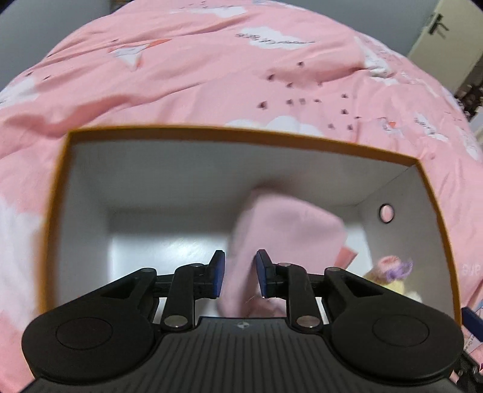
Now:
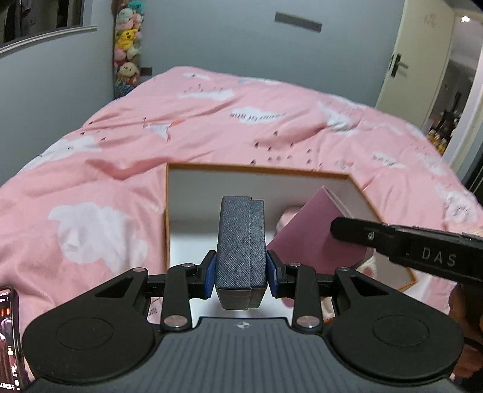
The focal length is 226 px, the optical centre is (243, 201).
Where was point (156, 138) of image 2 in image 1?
[119, 66]
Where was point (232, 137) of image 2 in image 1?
[235, 63]
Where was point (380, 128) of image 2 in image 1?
[418, 84]
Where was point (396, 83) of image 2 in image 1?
[432, 42]
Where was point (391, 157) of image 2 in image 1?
[433, 125]
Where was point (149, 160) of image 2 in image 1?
[98, 102]
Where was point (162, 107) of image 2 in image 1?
[144, 25]
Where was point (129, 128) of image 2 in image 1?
[88, 56]
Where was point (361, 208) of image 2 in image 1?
[427, 220]
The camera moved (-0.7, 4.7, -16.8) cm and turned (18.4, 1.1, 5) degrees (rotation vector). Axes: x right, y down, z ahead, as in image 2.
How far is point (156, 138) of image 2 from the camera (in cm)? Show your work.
Match in image 1: (119, 66)
Lens distortion: too large to triangulate
Depth ≈ 46.4 cm
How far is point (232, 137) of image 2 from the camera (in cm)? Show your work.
Match in image 1: (235, 63)
Lens distortion: too large to triangulate
Depth ≈ 53.1 cm
